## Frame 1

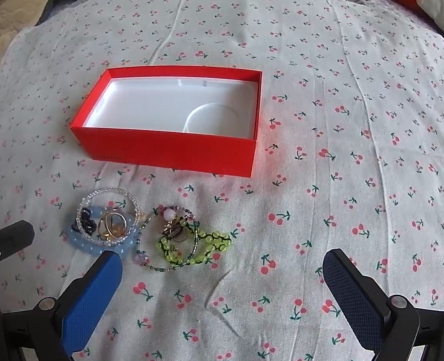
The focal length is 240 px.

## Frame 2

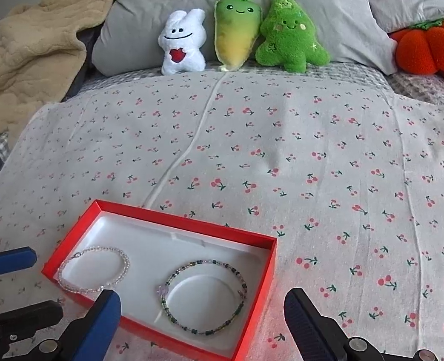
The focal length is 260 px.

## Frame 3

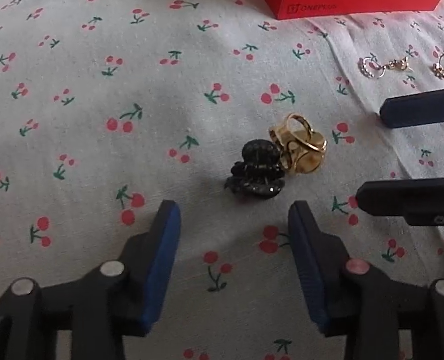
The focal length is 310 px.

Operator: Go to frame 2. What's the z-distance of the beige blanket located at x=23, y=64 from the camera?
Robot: Somewhere near 0.695 m.
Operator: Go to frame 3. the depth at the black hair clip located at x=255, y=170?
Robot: Looks like 0.123 m.
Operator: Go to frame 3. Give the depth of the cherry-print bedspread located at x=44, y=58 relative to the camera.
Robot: About 0.152 m from the camera.
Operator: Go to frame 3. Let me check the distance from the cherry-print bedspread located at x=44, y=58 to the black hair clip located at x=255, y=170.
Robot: That's roughly 0.139 m.
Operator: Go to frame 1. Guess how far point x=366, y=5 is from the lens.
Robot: Depth: 0.405 m.
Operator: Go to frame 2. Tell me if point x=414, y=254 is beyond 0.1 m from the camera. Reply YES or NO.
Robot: YES.
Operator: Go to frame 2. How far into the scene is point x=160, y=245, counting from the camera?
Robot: Around 0.211 m.
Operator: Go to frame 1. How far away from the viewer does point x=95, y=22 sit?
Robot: Roughly 0.371 m.
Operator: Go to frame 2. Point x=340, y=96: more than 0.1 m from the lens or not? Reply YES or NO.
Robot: YES.
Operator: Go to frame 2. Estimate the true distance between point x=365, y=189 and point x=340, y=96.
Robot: Best guess: 0.170 m.
